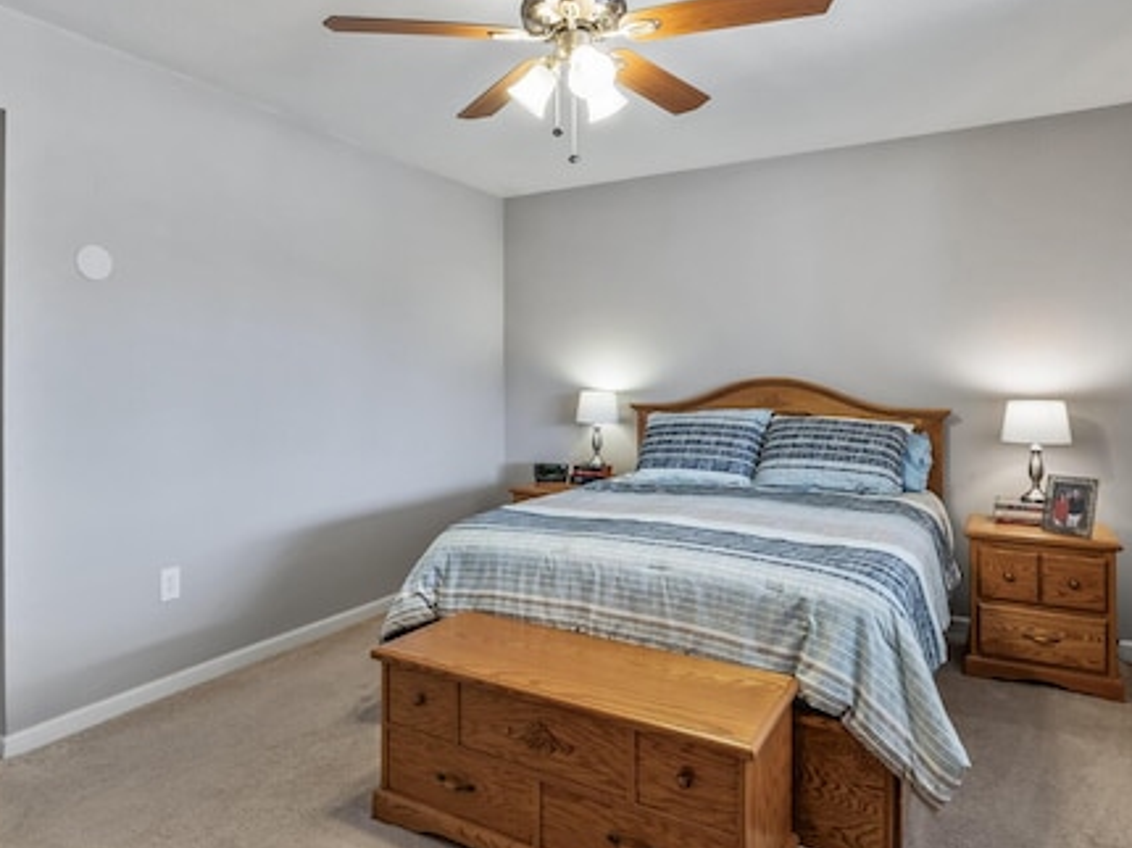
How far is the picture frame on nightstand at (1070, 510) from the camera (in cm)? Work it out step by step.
Opposite edges: (1070, 476), (1070, 535)
Physical size ≈ 23.9 cm
Size in pixels = 535 - 476 = 59 px
Focal length ≈ 790 px
Distance from the camera = focal length × physical size / size in pixels = 790 × 23.9 / 59 = 320.0 cm
